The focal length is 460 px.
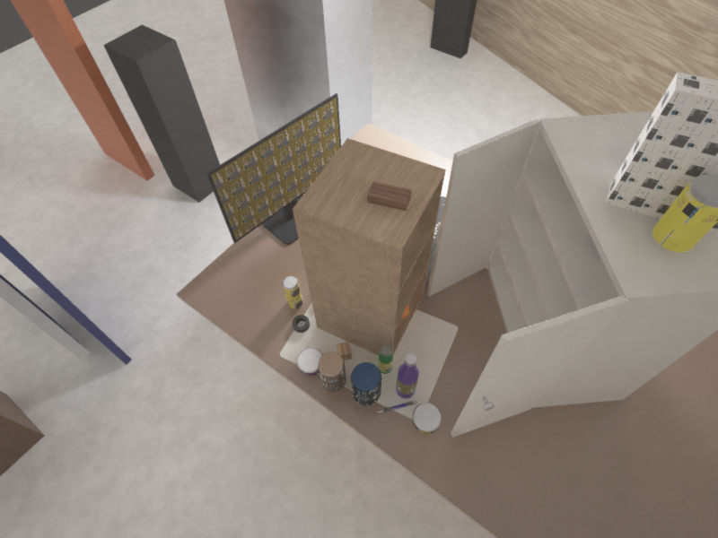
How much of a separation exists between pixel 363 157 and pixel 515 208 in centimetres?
53.7

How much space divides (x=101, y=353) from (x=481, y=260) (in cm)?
197.5

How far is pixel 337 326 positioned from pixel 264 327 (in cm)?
26.7

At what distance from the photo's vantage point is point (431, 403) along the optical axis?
135.8cm

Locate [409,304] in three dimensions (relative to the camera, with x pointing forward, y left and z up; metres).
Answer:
(1.578, -0.175, -0.122)

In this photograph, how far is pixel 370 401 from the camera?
1.357m

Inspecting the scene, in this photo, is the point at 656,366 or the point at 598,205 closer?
the point at 598,205

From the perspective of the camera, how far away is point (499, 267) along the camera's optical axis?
5.421 ft

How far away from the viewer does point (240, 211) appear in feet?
5.102

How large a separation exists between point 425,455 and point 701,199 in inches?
36.36

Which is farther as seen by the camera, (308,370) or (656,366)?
(308,370)

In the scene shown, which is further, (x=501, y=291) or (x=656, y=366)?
(x=501, y=291)

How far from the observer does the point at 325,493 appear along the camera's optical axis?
197.3 cm

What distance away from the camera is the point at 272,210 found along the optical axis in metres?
1.679

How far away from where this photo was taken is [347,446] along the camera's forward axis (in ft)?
6.833

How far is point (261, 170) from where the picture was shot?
4.980ft

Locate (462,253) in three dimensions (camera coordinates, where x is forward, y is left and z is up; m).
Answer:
(1.484, -0.336, 0.051)

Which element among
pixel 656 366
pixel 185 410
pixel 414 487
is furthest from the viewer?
pixel 185 410

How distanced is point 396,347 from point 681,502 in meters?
0.871

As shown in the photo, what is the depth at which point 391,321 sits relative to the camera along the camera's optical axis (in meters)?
1.259

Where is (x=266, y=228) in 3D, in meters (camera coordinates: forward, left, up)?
(1.795, 0.364, 0.160)

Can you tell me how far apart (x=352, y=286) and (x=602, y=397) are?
2.701 ft

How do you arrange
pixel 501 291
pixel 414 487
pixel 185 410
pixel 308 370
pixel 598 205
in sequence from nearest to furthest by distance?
pixel 598 205 → pixel 308 370 → pixel 501 291 → pixel 414 487 → pixel 185 410
